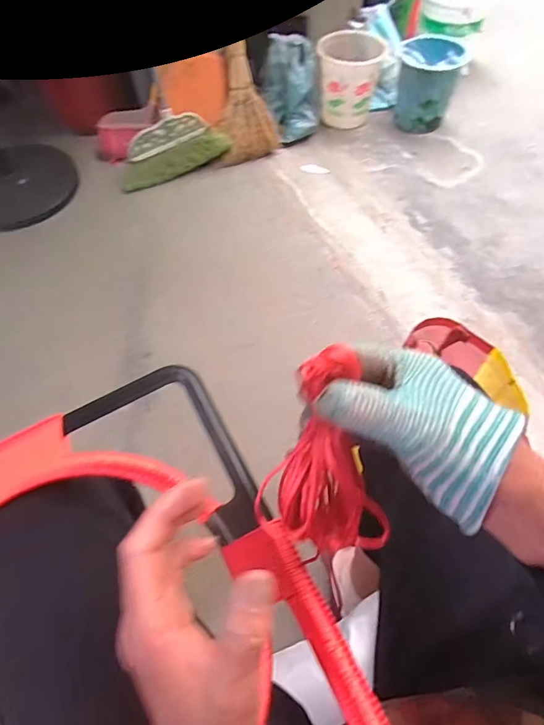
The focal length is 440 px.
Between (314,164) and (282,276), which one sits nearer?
(282,276)

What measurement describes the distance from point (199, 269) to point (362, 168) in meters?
0.701

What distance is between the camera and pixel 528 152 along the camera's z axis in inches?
60.56

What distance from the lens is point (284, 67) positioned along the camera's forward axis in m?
1.385

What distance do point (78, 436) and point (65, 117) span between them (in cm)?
115.5

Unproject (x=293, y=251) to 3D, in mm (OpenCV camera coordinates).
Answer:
(62, -314, 1227)

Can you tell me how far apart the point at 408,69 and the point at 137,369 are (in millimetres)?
1303

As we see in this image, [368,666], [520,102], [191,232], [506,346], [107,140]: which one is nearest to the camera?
[368,666]

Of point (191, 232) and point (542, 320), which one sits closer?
point (542, 320)

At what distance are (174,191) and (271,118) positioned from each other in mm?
411

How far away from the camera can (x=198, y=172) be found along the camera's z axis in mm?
1403

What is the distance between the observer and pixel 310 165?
4.727 feet

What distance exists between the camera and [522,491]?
225 mm

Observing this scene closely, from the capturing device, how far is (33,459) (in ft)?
1.162

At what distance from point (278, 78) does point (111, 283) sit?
0.874 meters

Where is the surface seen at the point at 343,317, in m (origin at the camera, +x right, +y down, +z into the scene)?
(0.180, -0.113, 1.097)

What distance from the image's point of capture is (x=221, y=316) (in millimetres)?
1083

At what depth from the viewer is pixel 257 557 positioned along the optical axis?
1.036 ft

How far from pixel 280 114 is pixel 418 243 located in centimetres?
66.4

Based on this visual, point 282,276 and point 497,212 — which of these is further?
point 497,212

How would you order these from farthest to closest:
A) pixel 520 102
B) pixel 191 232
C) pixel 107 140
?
1. pixel 520 102
2. pixel 107 140
3. pixel 191 232

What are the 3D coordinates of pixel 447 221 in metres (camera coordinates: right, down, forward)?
(0.544, -0.437, 1.350)

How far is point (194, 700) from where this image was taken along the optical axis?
8.30 inches
